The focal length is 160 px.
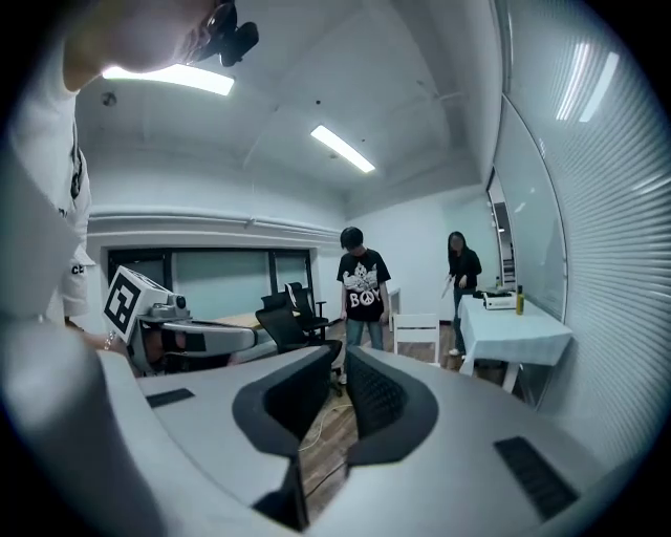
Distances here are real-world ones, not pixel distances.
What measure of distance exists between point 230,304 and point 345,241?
214.5cm

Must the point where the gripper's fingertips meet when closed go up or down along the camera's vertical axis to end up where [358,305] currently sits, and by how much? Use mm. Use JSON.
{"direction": "down", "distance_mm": 267}

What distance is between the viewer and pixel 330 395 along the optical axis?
1322 millimetres

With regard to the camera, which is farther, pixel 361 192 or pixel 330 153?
pixel 361 192

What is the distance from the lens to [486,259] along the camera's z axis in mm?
2059

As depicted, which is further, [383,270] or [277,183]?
[277,183]

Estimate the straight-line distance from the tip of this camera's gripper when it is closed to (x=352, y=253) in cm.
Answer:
133.0

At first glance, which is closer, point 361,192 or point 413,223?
point 413,223

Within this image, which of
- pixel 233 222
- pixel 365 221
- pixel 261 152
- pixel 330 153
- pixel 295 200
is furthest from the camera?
pixel 365 221

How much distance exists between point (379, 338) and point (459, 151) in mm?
3511

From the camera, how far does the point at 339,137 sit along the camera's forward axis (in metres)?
1.542

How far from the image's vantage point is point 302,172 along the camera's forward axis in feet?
9.437

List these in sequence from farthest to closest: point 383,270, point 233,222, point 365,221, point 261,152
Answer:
point 365,221
point 261,152
point 233,222
point 383,270

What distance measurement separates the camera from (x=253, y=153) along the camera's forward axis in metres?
2.069

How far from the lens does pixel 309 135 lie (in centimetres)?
197.9

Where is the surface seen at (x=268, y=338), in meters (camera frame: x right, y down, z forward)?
(-1.312, 1.206, 2.569)

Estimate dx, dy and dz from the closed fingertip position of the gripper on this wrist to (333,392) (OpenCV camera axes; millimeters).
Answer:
(-76, 1171, 1257)

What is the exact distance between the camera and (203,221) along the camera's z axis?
1.490m

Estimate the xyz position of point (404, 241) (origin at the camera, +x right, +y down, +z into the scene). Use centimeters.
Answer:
(125.3, -59.2, 305.0)

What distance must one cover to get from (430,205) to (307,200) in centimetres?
243.7

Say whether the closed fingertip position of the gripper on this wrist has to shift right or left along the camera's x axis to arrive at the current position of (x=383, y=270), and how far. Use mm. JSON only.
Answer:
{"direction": "right", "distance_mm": 383}

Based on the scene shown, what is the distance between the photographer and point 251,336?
153 mm

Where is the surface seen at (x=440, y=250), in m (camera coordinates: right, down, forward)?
(1.782, -0.378, 2.582)

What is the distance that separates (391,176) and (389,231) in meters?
1.243

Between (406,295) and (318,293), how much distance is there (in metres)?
1.835

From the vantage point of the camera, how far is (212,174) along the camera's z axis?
1759 mm

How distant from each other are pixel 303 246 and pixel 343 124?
7.322 feet
